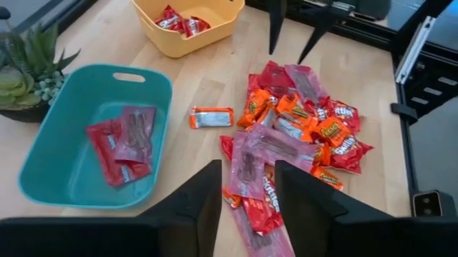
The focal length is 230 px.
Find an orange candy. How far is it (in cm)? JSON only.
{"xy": [333, 131], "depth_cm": 41.3}
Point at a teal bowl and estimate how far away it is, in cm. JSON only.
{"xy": [62, 181], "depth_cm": 31.3}
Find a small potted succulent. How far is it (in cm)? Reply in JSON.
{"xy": [32, 78], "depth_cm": 31.5}
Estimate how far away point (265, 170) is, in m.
0.374
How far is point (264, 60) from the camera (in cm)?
51.6
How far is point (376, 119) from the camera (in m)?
0.481
